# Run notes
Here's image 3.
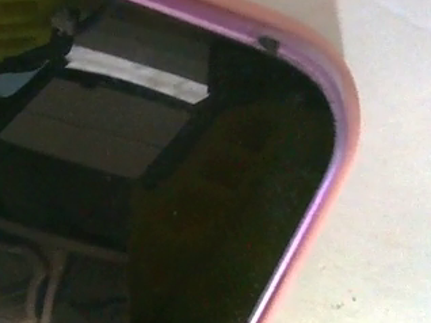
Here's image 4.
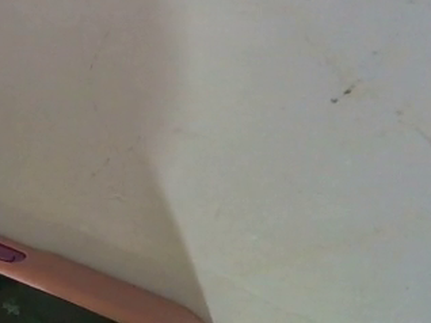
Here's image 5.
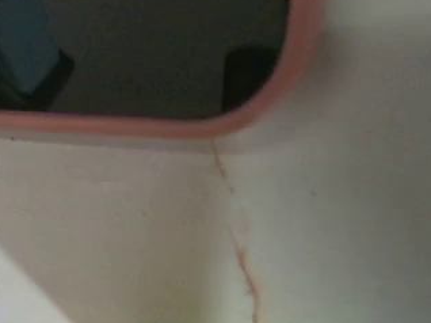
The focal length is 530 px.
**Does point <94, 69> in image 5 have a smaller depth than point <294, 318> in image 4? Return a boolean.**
True

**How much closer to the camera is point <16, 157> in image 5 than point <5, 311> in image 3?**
2.0 cm.

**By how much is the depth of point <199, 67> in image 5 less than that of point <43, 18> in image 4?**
2.0 cm.

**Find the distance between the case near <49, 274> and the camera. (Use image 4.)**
8.7 cm.

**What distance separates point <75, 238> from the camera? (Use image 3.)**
9.3 cm.

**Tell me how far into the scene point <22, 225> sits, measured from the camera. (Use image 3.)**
9.3 cm.

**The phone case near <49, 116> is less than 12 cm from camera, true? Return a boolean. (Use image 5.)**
True

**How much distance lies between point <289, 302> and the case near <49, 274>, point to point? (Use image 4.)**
4.0 cm.

